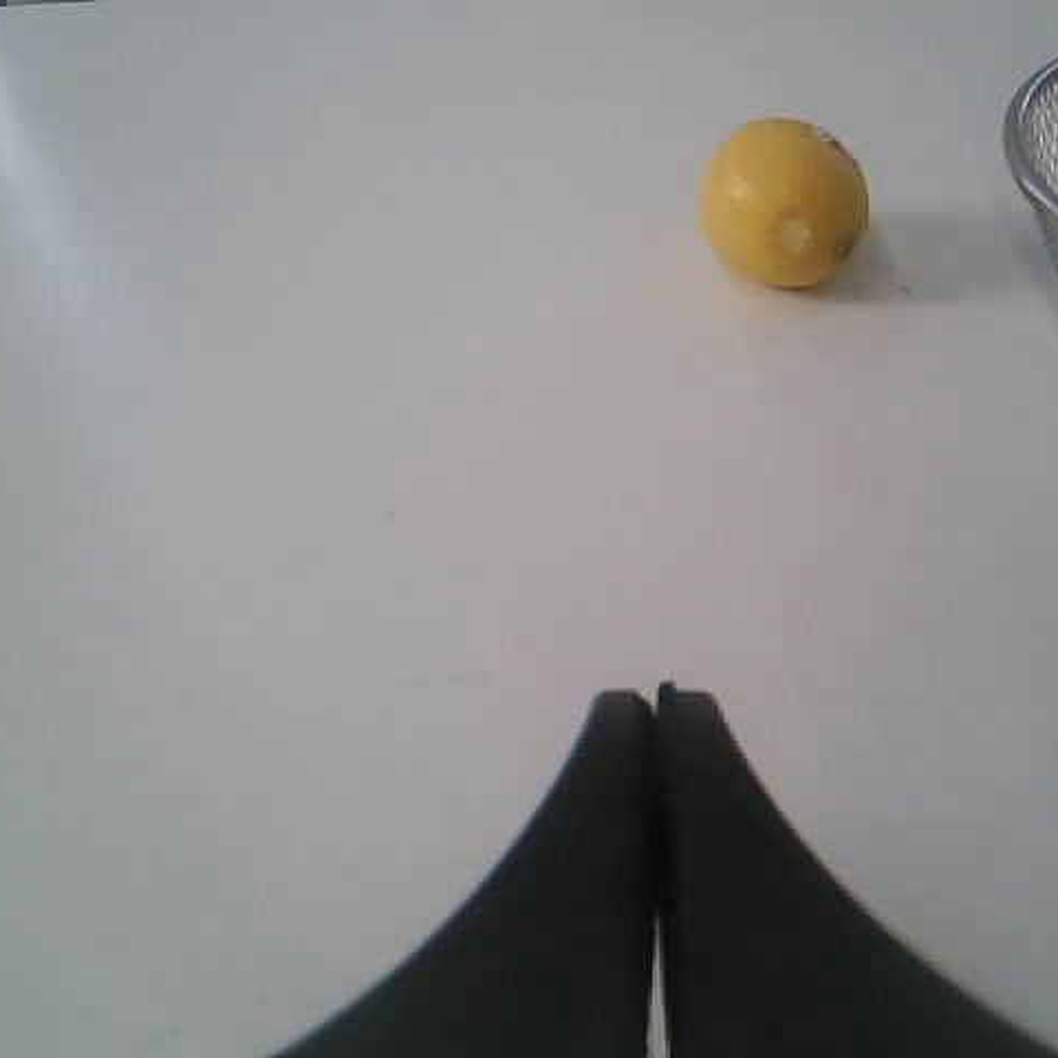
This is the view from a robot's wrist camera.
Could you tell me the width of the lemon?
~5.7 cm
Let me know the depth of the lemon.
~36.2 cm
